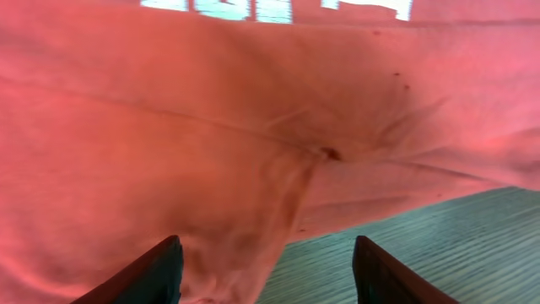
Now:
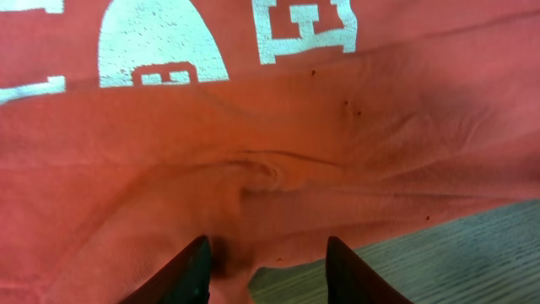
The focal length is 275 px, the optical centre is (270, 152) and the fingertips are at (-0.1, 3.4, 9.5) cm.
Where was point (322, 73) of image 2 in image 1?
[382, 35]
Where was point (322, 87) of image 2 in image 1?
[380, 51]
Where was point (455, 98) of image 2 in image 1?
[479, 89]
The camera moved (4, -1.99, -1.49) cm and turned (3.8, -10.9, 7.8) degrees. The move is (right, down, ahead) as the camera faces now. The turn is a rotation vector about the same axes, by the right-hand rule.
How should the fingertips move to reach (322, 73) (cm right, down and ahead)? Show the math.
In image 1: (382, 35)
Lens distortion: small
With the camera's turn undone = (382, 35) rotated by (-3.8, 10.9, -7.8) degrees = (427, 27)
Shift in x = 427 - 322 = 105 px
Pixels from centre = 427 - 270 = 157 px
Depth = (focal length × move right - pixels from centre × move ahead) / shift = (275 × 4 - 157 × (-1.49)) / 105 = (1100 - (-233.93)) / 105 = 1333.93 / 105 = 12.7 cm
Right of the camera = (x - centre x) × depth / focal length = (322 - 270) × 12.7 / 275 = 2.4 cm
Down from the camera = (y - centre y) × depth / focal length = (73 - 152) × 12.7 / 275 = -3.6 cm
From the fingertips = (right, down, depth) - fingertips = (2.4, -3.6, 12.7) - (-0.1, 3.4, 9.5) = (2.5, -7.0, 3.2) cm
If I closed now, would that point be between the fingertips? no
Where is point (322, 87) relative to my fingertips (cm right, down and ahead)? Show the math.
In image 1: (380, 51)
Lens distortion: small
With the camera's turn undone = (380, 51) rotated by (-3.8, 10.9, -7.8) degrees = (427, 44)
Shift in x = 427 - 322 = 105 px
Pixels from centre = 427 - 270 = 157 px
Depth = (focal length × move right - pixels from centre × move ahead) / shift = (275 × 4 - 157 × (-1.49)) / 105 = (1100 - (-233.93)) / 105 = 1333.93 / 105 = 12.7 cm
Right of the camera = (x - centre x) × depth / focal length = (322 - 270) × 12.7 / 275 = 2.4 cm
Down from the camera = (y - centre y) × depth / focal length = (87 - 152) × 12.7 / 275 = -3.0 cm
From the fingertips = (right, down, depth) - fingertips = (2.4, -3.0, 12.7) - (-0.1, 3.4, 9.5) = (2.5, -6.4, 3.2) cm
If I closed now, would that point be between the fingertips? no
